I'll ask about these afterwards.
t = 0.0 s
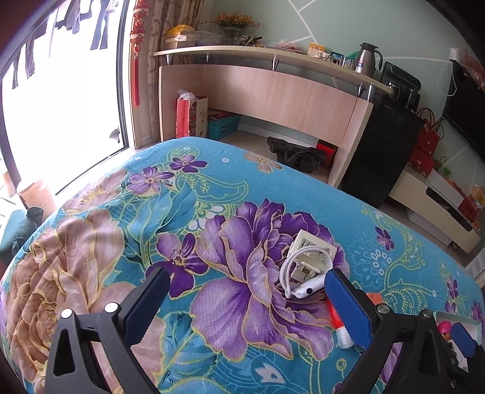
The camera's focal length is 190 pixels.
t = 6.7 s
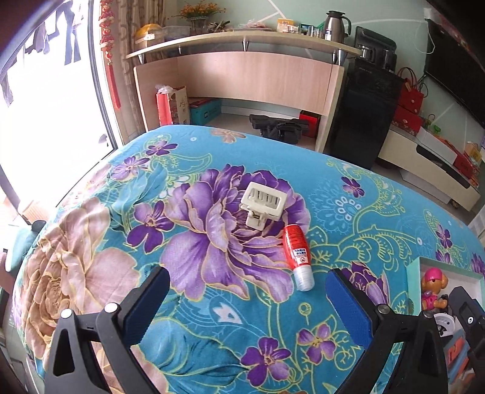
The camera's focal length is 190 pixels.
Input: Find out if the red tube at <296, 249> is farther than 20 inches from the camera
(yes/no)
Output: no
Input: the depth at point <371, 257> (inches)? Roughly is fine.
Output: 8 inches
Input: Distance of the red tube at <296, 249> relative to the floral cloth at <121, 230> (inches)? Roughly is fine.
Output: 9 inches
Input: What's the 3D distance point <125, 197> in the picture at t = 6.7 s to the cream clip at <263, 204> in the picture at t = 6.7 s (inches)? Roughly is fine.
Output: 8 inches
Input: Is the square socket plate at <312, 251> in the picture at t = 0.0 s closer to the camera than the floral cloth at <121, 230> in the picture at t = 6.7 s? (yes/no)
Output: yes
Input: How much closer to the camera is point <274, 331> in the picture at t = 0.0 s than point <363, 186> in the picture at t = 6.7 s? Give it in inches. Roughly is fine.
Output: 5 inches
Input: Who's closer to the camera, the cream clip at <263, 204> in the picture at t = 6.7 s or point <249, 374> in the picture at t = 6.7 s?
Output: point <249, 374> in the picture at t = 6.7 s
